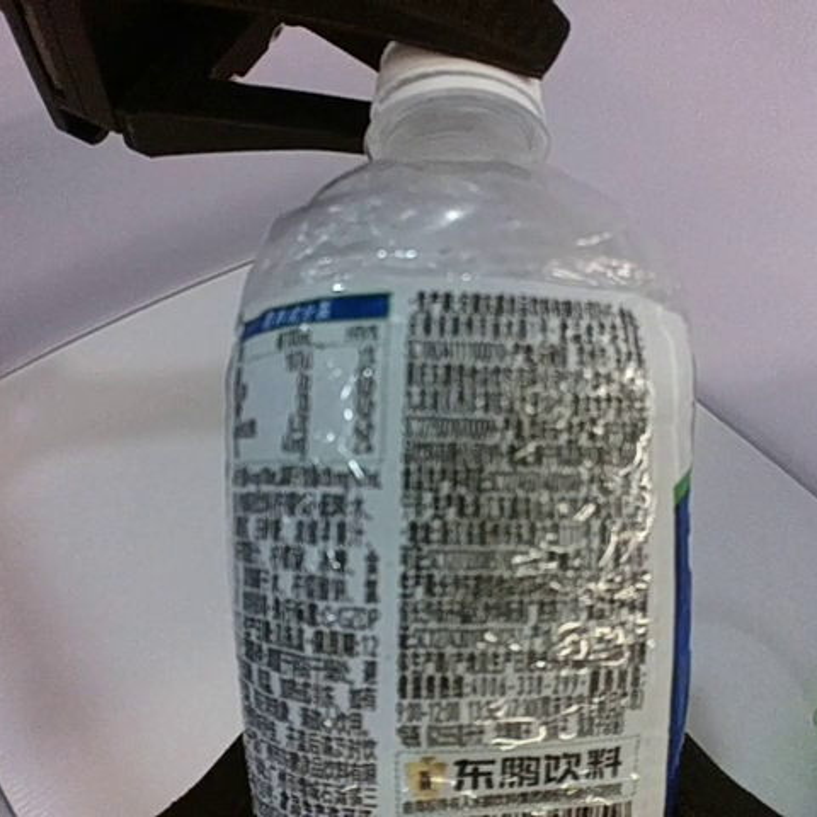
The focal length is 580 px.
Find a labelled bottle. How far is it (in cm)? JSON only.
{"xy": [462, 400], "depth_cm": 5.7}
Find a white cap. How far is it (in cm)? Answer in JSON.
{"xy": [412, 72], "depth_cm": 8.6}
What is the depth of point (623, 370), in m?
0.061
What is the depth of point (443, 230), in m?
0.063
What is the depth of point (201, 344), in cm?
52.5
